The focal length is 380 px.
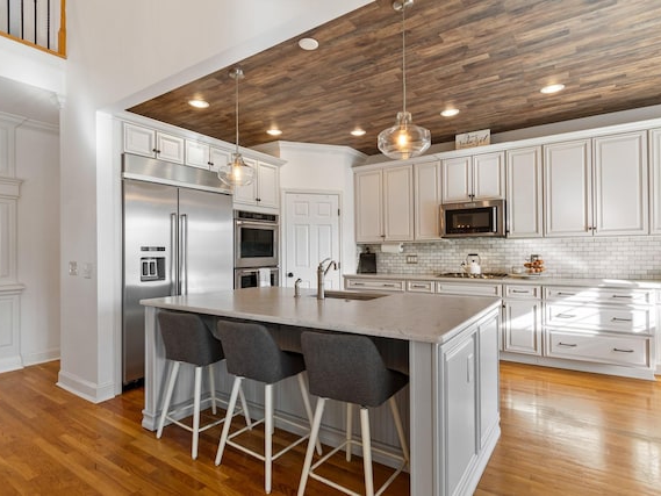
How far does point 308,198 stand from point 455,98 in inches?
88.8

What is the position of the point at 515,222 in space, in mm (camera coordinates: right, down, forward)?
(2101, -291, 4270)

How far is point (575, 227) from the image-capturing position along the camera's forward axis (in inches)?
155

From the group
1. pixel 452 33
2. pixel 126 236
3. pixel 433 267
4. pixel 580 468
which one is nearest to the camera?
pixel 580 468

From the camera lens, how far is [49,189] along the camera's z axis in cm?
432

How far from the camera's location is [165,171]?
11.8ft

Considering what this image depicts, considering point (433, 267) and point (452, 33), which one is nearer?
point (452, 33)

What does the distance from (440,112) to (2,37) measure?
3.82m

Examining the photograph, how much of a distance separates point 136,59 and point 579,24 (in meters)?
3.07

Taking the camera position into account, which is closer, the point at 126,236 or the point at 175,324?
the point at 175,324

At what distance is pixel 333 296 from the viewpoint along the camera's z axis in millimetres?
2863

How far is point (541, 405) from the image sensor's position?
9.55ft

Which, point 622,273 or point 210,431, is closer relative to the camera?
point 210,431

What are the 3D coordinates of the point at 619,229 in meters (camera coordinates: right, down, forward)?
(2.88, -0.19, 3.72)

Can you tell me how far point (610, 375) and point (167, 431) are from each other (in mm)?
3931

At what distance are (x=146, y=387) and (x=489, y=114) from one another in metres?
4.04

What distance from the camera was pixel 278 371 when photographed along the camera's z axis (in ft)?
6.44

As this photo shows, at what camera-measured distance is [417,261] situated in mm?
5222

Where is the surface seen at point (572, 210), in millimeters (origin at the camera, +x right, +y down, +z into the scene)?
(2549, -392, 3949)

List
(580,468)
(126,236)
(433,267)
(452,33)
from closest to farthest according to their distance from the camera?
(580,468) < (452,33) < (126,236) < (433,267)

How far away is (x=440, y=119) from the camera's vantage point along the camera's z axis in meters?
4.14

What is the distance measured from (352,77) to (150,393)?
9.35 feet

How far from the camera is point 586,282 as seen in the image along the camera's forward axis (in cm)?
368
